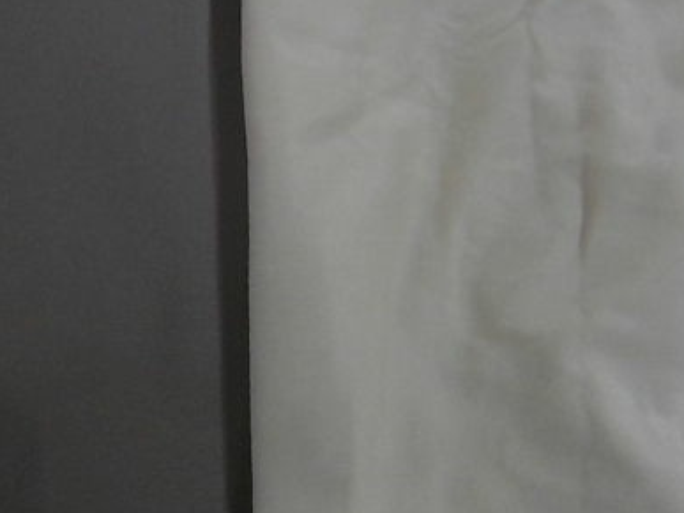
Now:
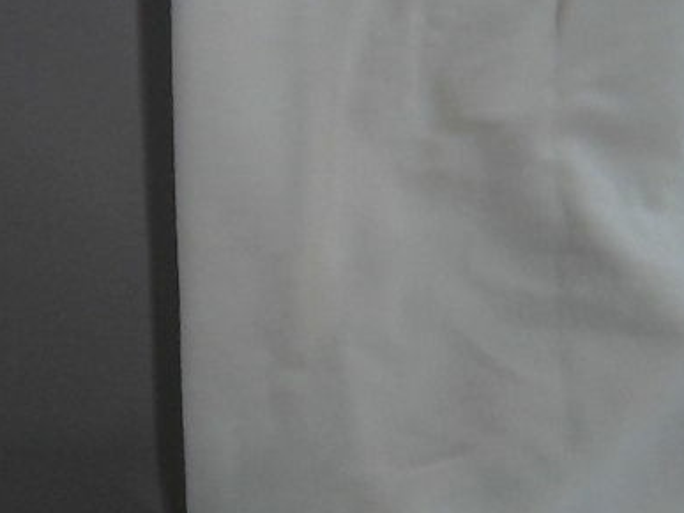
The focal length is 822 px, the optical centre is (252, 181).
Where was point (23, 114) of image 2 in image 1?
[125, 327]
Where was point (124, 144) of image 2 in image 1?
[209, 352]
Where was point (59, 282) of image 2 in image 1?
[152, 477]
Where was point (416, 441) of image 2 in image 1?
out of view
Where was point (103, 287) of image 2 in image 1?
[189, 481]
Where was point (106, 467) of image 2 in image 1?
out of view
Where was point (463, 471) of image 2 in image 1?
out of view
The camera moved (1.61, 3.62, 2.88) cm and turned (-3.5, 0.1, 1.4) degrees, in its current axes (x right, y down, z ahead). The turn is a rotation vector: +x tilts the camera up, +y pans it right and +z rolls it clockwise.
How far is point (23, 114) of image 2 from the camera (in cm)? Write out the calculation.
Same point in image 1: (125, 327)
Lens distortion: small
Corrected for the turn = (125, 327) rotated by (3.5, -0.1, -1.4) degrees = (128, 279)
Parallax in y = 279 - 114 = 165 px
Pixels from centre = 279 - 181 = 98 px
Depth = (focal length · move down - pixels from centre · move ahead) / parallax = (822 · 3.62 - 98 · 2.88) / 165 = (2975.64 - 282.24) / 165 = 2693.4 / 165 = 16.3 cm
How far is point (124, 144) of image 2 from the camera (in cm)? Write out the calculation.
Same point in image 1: (209, 352)
Lens distortion: small
Corrected for the turn = (209, 352) rotated by (3.5, -0.1, -1.4) degrees = (212, 301)
Parallax in y = 301 - 144 = 157 px
Pixels from centre = 301 - 181 = 120 px
Depth = (focal length · move down - pixels from centre · move ahead) / parallax = (822 · 3.62 - 120 · 2.88) / 157 = (2975.64 - 345.6) / 157 = 2630.04 / 157 = 16.8 cm
